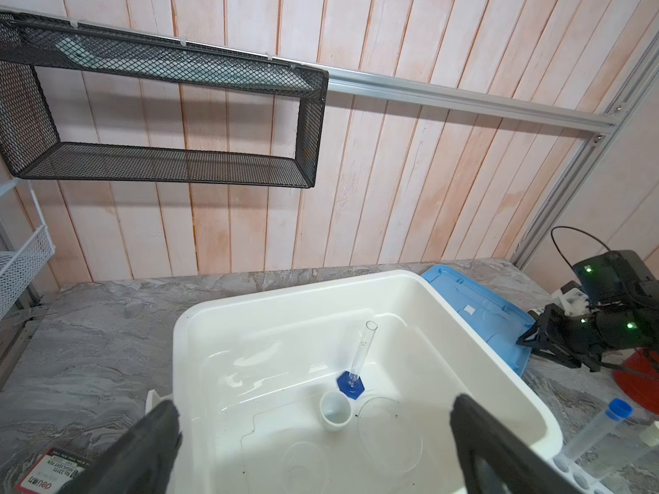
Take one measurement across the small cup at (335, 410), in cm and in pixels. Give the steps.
Actual size ≈ 4.5 cm
Opposite edges: (320, 414), (351, 406)
Size in pixels = sqrt((351 - 320)^2 + (414 - 406)^2) = 32 px
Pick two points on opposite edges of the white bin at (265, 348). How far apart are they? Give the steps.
Actual size ≈ 33.7 cm
Opposite edges: (172, 385), (521, 380)
Size in pixels = sqrt((521 - 172)^2 + (385 - 380)^2) = 349 px
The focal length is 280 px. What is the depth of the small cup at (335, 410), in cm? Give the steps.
Depth = focal length * actual size / size in pixels = 280 * 4.5 / 32 = 39.4 cm
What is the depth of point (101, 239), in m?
0.496
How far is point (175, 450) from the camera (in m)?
0.092
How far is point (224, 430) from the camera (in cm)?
36.5
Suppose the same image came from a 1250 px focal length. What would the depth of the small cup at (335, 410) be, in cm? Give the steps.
Depth = focal length * actual size / size in pixels = 1250 * 4.5 / 32 = 175.8 cm
